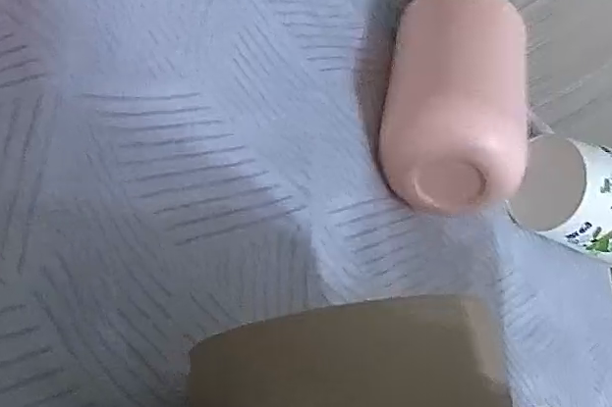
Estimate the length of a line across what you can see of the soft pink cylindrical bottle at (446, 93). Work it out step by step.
Physical size ≈ 5.7 cm
Opposite edges: (387, 92), (526, 96)
Size in the image = √((526 − 387)² + (96 − 92)²) = 139 px
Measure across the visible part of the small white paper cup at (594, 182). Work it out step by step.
Physical size ≈ 5.6 cm
Opposite edges: (572, 248), (607, 147)
Size in the image = √((607 − 572)² + (248 − 147)²) = 107 px
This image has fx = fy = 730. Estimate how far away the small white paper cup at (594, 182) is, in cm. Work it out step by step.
Depth = focal length × physical size / size in the image = 730 × 5.6 / 107 = 38.2 cm
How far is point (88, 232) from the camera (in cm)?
17.6
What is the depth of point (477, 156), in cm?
26.7
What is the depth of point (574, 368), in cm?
36.3
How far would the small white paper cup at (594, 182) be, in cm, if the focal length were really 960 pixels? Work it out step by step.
Depth = focal length × physical size / size in the image = 960 × 5.6 / 107 = 50.2 cm
